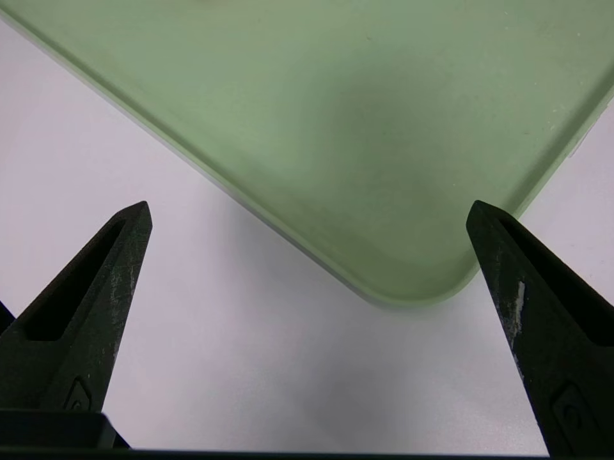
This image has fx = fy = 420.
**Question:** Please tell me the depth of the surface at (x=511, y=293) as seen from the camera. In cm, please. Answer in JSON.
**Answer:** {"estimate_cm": 9.6}

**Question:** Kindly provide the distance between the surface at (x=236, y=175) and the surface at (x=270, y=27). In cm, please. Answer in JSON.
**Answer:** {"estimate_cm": 9.1}

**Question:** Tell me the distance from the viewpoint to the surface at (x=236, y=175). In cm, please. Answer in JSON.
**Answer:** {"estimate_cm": 22.9}

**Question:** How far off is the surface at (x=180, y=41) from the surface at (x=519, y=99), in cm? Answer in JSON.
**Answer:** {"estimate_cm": 19.2}

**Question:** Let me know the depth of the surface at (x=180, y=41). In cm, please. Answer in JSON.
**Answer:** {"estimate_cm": 24.9}

